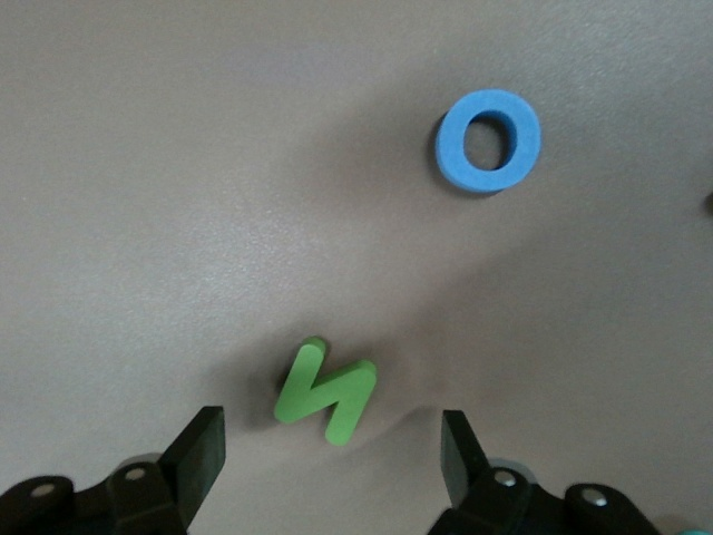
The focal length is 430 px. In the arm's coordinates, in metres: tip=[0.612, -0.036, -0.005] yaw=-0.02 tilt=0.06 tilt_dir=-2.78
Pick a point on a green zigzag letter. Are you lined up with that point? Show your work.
Green zigzag letter: at (325, 390)
Where the gripper would land: (332, 435)
Gap right in the image: about 0.000 m
Gap up in the image: about 0.022 m
Image right, in the arm's axes = (cos(yaw), sin(yaw)) = (cos(-0.02), sin(-0.02)) = (1.000, -0.020)
Image up, in the arm's axes = (-sin(yaw), cos(yaw)) = (0.020, 1.000)
Move = gap right * image right + gap up * image up = 0.000 * (1.000, -0.020) + 0.022 * (0.020, 1.000) = (0.000, 0.022) m
Goal = tip + move = (0.612, -0.036) + (0.000, 0.022) = (0.612, -0.014) m
Distance to move = sqrt(0.000^2 + 0.022^2) = 0.022 m
Lined up (within 0.02 m)? 0.022 >= 0.02, so no
